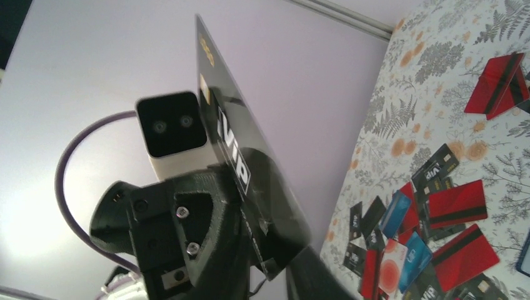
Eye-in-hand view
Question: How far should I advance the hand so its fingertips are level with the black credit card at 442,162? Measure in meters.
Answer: about 0.311 m

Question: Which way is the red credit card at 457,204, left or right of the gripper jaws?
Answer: right

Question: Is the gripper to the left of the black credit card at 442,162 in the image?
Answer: yes

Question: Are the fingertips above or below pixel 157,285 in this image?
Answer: above

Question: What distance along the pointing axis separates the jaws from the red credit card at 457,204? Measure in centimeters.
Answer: about 23.9 cm

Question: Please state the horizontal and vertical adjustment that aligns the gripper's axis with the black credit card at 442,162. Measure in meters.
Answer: right 0.271 m, down 0.125 m

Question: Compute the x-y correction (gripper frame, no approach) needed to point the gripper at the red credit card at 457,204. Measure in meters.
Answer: right 0.258 m, down 0.153 m

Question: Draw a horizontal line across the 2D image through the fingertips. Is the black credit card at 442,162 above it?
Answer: yes

